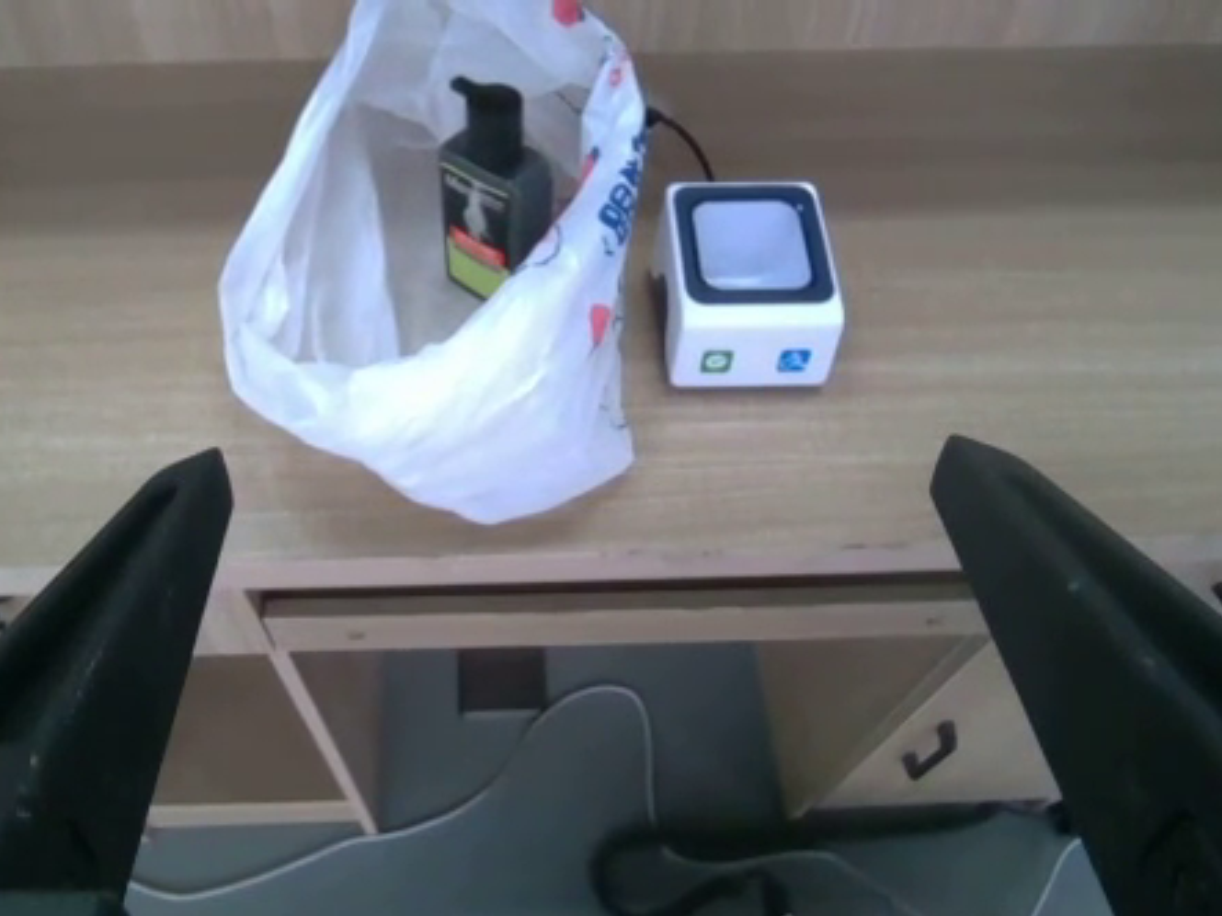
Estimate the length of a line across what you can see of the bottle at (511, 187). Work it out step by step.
Actual size ≈ 6.3 cm
Opposite edges: (442, 187), (550, 187)
Size in pixels = 550 - 442 = 108 px
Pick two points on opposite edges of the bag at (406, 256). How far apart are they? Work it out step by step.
Actual size ≈ 22.2 cm
Opposite edges: (232, 248), (620, 266)
Size in pixels = sqrt((620 - 232)^2 + (266 - 248)^2) = 388 px
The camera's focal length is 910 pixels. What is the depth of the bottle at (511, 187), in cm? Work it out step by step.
Depth = focal length * actual size / size in pixels = 910 * 6.3 / 108 = 53.1 cm
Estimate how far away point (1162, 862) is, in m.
0.087
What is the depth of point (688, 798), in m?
1.113
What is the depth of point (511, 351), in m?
0.436
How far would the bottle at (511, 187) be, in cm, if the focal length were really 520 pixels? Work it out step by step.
Depth = focal length * actual size / size in pixels = 520 * 6.3 / 108 = 30.3 cm
